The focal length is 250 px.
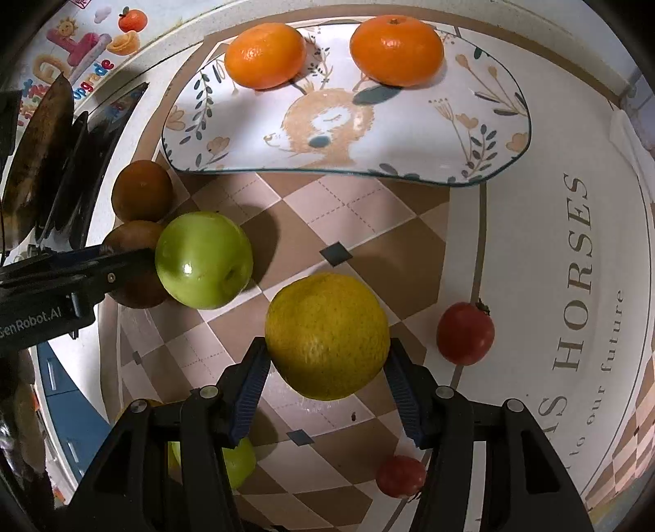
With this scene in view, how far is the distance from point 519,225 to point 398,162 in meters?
0.085

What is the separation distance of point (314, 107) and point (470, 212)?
0.124 meters

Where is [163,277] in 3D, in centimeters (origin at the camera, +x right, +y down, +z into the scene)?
(-8.8, 0.0, 11.6)

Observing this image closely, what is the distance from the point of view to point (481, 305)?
10.9 centimetres

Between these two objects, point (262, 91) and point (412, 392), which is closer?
point (412, 392)

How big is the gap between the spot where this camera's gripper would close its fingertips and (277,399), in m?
0.054

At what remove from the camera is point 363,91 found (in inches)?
5.53

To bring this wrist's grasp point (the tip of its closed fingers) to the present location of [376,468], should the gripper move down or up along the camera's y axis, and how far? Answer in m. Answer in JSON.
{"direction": "down", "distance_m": 0.087}

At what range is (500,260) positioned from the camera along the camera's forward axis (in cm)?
12.2

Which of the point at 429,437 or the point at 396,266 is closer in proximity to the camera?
the point at 429,437

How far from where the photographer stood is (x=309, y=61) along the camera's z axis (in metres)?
0.153

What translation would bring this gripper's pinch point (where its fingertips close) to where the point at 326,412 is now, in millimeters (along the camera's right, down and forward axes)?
(-1, 45, 9)

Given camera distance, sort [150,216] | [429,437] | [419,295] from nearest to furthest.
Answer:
[429,437]
[419,295]
[150,216]

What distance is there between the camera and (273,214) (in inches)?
6.10

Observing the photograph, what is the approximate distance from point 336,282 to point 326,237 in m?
0.054

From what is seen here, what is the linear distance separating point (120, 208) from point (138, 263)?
66mm

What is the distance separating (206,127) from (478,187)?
8.23 inches

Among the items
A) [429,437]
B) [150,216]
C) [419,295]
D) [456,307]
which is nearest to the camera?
[429,437]

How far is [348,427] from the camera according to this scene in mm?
135

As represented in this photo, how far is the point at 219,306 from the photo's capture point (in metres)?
0.128

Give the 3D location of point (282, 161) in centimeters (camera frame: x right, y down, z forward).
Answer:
(-2.5, -6.7, 13.2)

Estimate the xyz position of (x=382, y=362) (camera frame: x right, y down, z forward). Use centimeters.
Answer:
(2.3, 3.5, 9.8)

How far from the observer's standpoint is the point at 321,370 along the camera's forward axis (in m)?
0.087

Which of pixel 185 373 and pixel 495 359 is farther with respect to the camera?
pixel 185 373

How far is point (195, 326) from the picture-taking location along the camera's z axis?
6.42 inches

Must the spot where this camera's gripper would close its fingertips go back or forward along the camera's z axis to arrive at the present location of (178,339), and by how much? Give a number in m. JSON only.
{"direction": "forward", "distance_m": 0.037}

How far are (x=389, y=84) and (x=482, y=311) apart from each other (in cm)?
15.3
